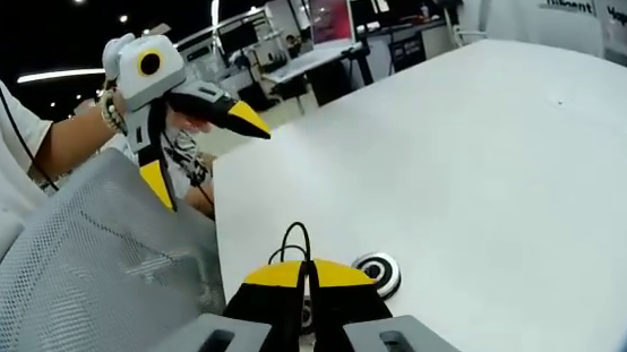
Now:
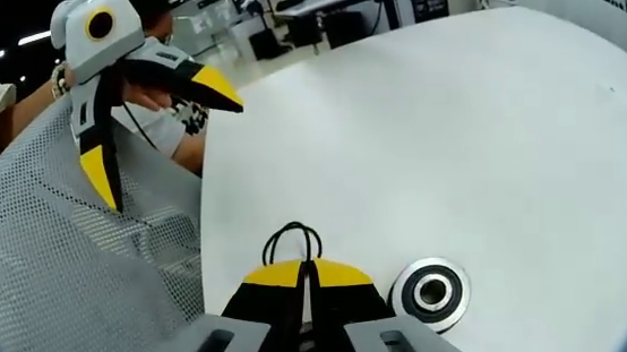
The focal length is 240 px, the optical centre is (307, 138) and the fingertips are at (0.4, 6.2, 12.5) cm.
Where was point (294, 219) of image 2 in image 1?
[297, 220]
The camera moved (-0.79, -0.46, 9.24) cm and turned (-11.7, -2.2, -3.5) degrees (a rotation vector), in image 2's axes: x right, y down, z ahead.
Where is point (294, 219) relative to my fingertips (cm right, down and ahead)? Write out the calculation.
Same point in image 1: (297, 220)
Lens distortion: too large to triangulate
Depth by eye ≈ 17.4 cm
Right of the camera ≈ -1.0 cm
Down from the camera ≈ 6.1 cm
From the fingertips = (right, down, depth) - fingertips = (-1.0, 6.1, 17.4) - (0.4, 6.2, 12.5) = (-1.4, -0.1, 4.9) cm
Would closing now pinch that exact spot? no
